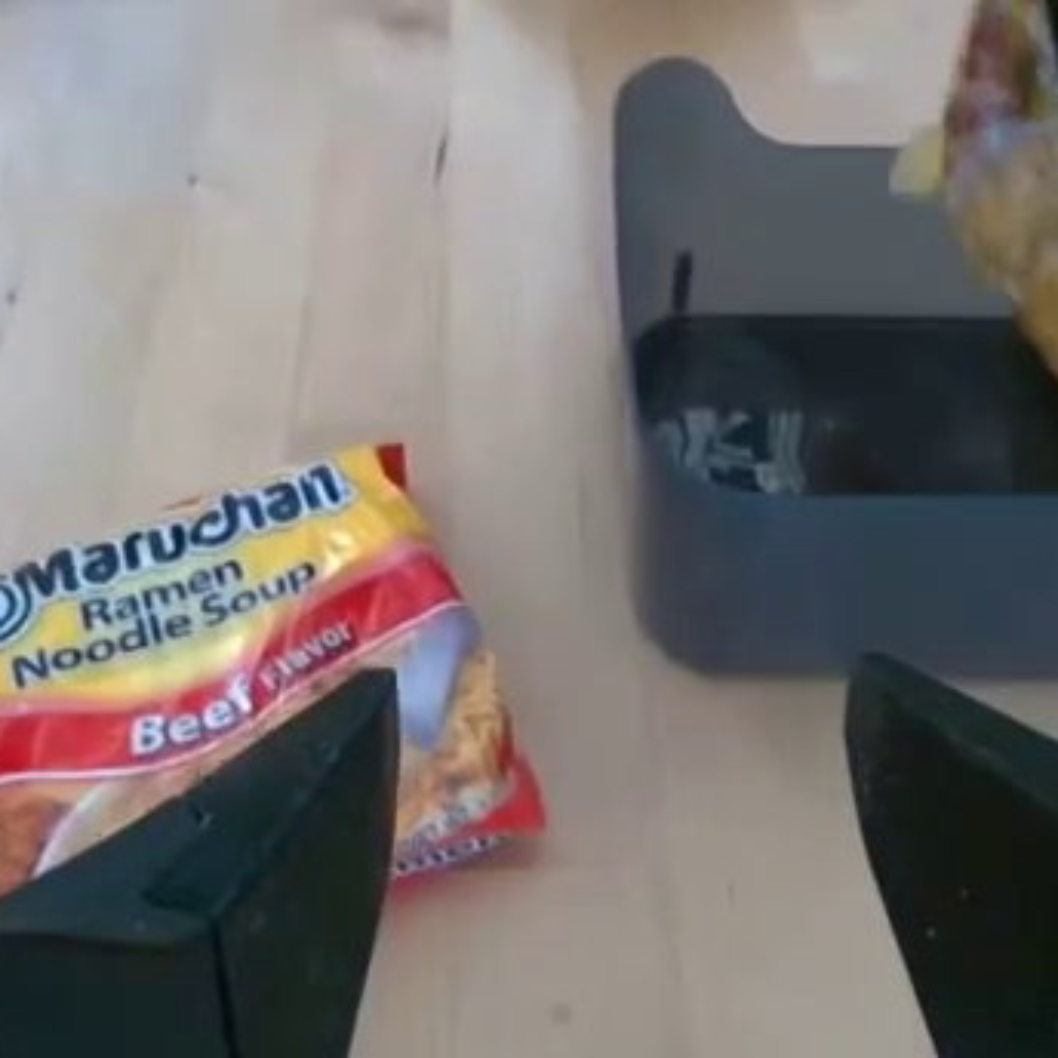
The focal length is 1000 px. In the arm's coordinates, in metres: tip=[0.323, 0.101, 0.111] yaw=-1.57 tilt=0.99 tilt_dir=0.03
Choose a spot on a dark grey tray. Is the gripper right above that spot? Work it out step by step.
Dark grey tray: at (982, 527)
Spot straight below the gripper: (594, 977)
Offset right in the picture ≈ 0.075 m
Offset up in the picture ≈ 0.064 m
Picture right, in the arm's axes = (cos(yaw), sin(yaw)) = (cos(-1.57), sin(-1.57)) = (0.001, -1.000)
Picture up, in the arm's axes = (-sin(yaw), cos(yaw)) = (1.000, 0.001)
Move = offset right · picture right + offset up · picture up = 0.075 · (0.001, -1.000) + 0.064 · (1.000, 0.001) = (0.064, -0.075) m
Goal = tip + move = (0.323, 0.101) + (0.064, -0.075) = (0.387, 0.026) m
Distance to move = √(0.064² + (-0.075)²) = 0.099 m
Lined up (within 0.02 m)? 0.099 ≥ 0.02, so no
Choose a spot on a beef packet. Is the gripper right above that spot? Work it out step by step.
Beef packet: at (201, 693)
Spot straight below the gripper: (594, 977)
Offset right in the picture ≈ -0.079 m
Offset up in the picture ≈ 0.049 m
Picture right, in the arm's axes = (cos(yaw), sin(yaw)) = (cos(-1.57), sin(-1.57)) = (0.001, -1.000)
Picture up, in the arm's axes = (-sin(yaw), cos(yaw)) = (1.000, 0.001)
Move = offset right · picture right + offset up · picture up = -0.079 · (0.001, -1.000) + 0.049 · (1.000, 0.001) = (0.049, 0.079) m
Goal = tip + move = (0.323, 0.101) + (0.049, 0.079) = (0.372, 0.180) m
Distance to move = √(0.049² + 0.079²) = 0.093 m
Lined up (within 0.02 m)? 0.093 ≥ 0.02, so no
